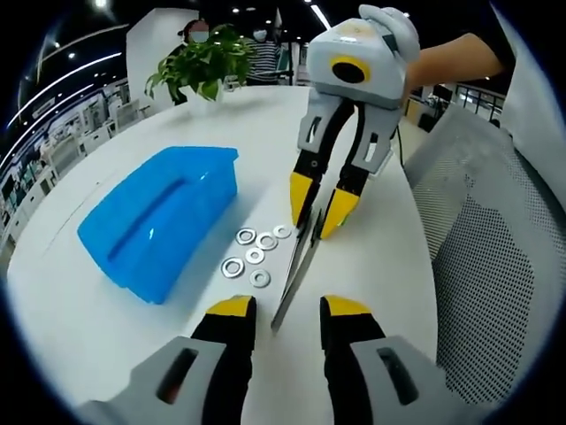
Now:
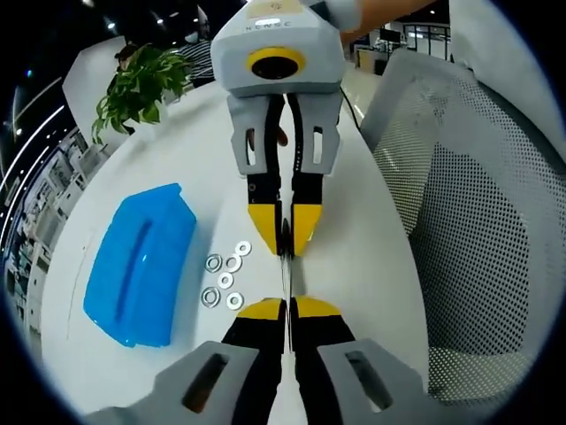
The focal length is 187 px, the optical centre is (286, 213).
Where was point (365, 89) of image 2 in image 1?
[408, 138]
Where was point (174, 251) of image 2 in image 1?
[208, 211]
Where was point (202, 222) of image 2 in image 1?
[243, 196]
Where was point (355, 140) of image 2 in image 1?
[398, 169]
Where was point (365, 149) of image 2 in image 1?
[405, 180]
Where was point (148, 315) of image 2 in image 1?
[155, 261]
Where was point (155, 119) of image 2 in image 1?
[211, 97]
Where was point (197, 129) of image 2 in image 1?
[250, 120]
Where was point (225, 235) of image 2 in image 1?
[264, 214]
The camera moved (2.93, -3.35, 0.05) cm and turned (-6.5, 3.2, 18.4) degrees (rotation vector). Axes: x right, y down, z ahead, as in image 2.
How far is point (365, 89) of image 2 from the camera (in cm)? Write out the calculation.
Same point in image 1: (408, 138)
Lens distortion: too large to triangulate
Depth by eye ≈ 268.1 cm
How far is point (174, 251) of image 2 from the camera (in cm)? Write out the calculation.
Same point in image 1: (208, 211)
Lens distortion: too large to triangulate
Depth by eye ≈ 15.9 cm
